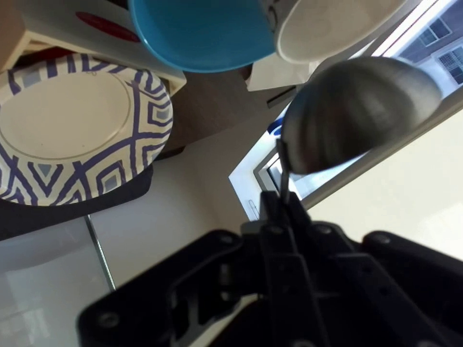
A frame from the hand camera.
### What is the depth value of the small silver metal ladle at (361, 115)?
12.8 centimetres

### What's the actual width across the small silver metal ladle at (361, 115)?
3.5 centimetres

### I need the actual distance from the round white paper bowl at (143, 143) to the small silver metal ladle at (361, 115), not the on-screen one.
20.8 centimetres

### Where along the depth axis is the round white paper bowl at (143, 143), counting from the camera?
30.2 centimetres

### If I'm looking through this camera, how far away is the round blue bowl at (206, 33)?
27.9 centimetres

